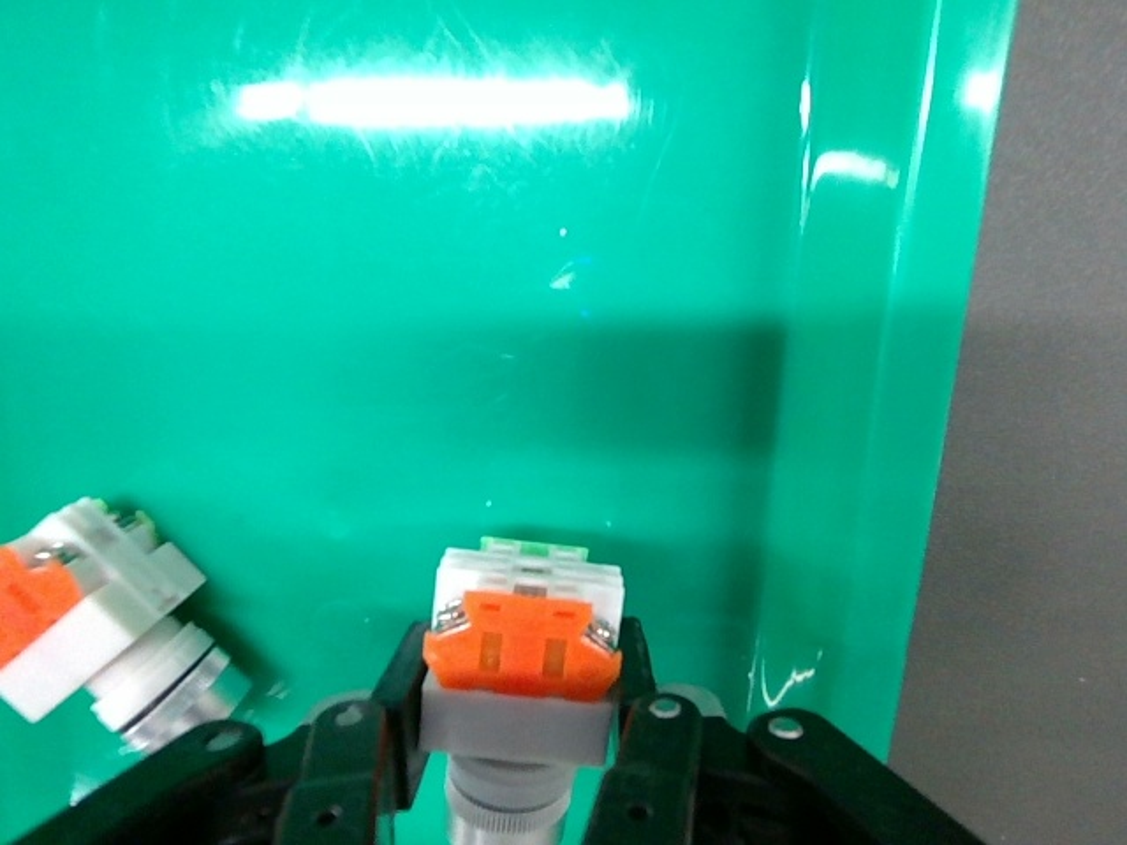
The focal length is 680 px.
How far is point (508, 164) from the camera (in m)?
0.147
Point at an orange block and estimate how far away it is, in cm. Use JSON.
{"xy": [518, 643], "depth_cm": 12.5}
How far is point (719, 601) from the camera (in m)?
0.172
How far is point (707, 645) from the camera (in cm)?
17.6
